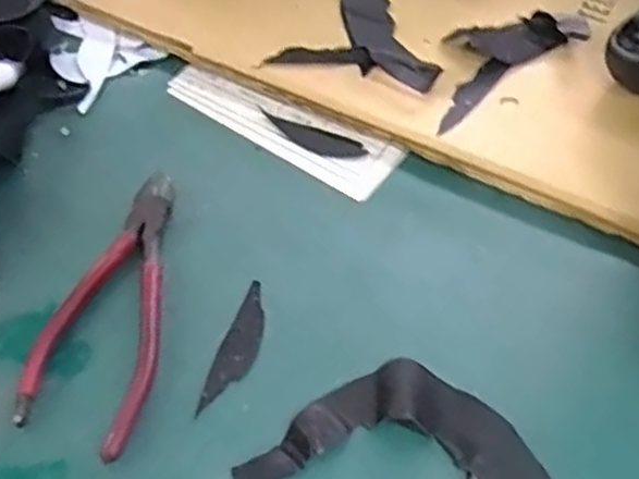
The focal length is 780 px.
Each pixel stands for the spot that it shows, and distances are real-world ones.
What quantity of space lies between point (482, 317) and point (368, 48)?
7.64 inches

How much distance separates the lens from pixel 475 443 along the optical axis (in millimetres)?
359

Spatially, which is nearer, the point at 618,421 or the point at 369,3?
the point at 618,421

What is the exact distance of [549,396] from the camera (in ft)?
1.25

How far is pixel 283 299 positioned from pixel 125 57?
0.20m

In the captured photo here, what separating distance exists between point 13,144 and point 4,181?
0.03 metres

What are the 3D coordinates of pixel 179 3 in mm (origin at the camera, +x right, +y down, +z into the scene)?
(-93, -156, 517)

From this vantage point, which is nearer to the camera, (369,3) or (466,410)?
(466,410)

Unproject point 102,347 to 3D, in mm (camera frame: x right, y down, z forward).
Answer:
(-106, 53, 381)

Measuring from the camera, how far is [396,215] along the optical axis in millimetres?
436

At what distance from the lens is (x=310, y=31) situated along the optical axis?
52.0 centimetres

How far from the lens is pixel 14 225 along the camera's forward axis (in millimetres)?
423

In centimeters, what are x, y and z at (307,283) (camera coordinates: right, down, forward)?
(-0.6, 2.3, 40.9)

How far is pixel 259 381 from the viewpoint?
1.224 ft

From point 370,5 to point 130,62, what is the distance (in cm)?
16.5

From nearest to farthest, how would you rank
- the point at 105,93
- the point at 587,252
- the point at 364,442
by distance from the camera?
the point at 364,442 → the point at 587,252 → the point at 105,93

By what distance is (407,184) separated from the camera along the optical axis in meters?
0.45

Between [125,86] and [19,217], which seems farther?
[125,86]

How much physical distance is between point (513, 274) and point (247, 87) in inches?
8.00

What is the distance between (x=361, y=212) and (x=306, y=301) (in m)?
0.07

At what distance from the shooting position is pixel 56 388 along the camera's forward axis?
1.202 feet

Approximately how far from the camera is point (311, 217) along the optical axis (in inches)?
17.00

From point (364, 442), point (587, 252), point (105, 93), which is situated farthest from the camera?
point (105, 93)
